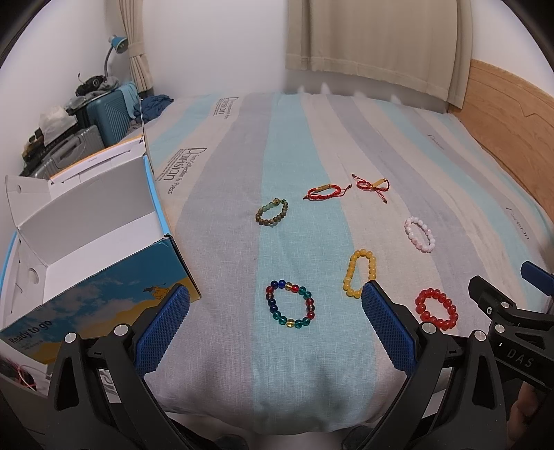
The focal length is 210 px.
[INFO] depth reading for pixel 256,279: 28.1 cm.
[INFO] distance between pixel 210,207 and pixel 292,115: 64.9 cm.
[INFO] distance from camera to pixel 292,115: 82.1 cm.
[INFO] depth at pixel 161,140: 70.3 cm.
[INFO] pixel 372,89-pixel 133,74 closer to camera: Pixel 133,74.
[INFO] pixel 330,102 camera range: 95.2 cm.
